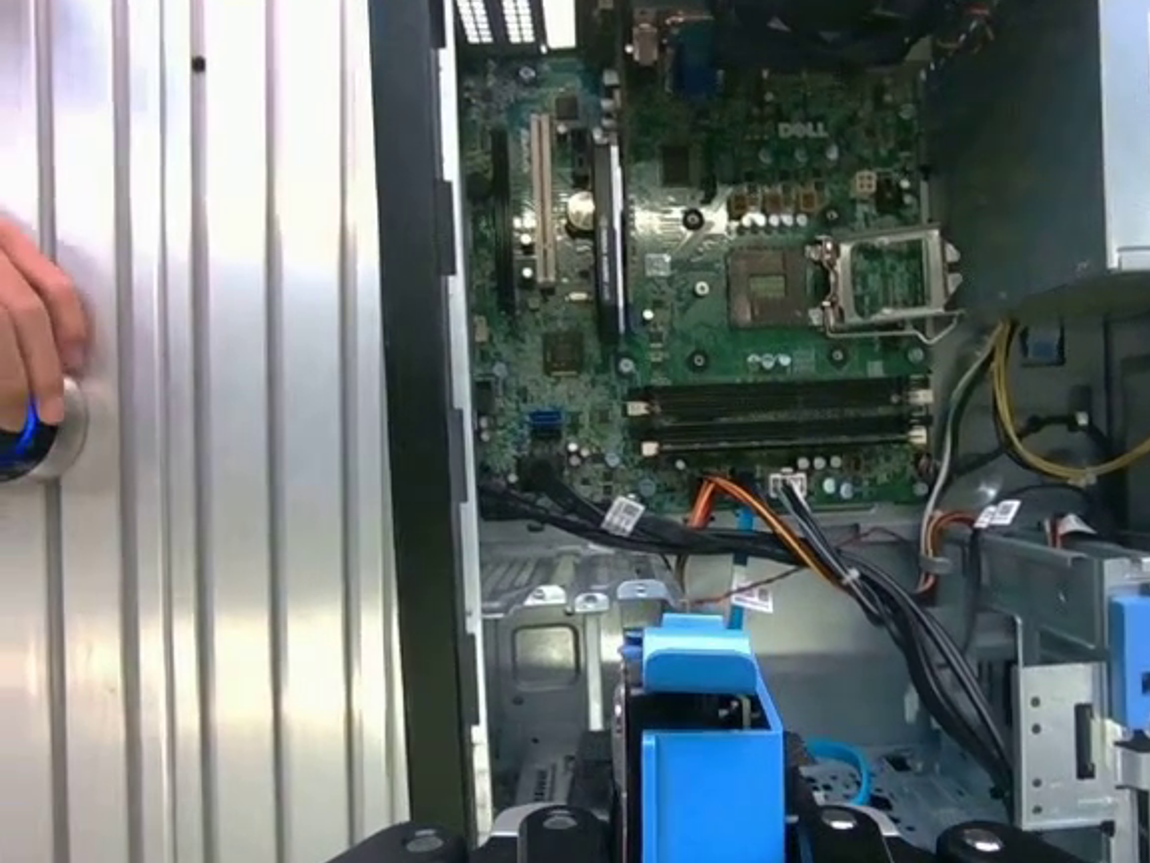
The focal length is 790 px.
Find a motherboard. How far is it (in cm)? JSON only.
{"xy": [711, 282], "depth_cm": 42.7}
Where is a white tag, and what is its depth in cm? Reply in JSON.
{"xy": [623, 514], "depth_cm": 35.2}
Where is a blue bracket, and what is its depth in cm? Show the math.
Location: (711, 784)
Edge pixels: (641, 769), (783, 769)
Apparent span = 783 − 641 = 142 px
Real span ≈ 2.1 cm
Depth = focal length × real span / apparent span = 790 × 2.1 / 142 = 11.7 cm
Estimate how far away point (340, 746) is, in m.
0.438
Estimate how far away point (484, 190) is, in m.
0.419
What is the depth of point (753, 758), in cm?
11.6
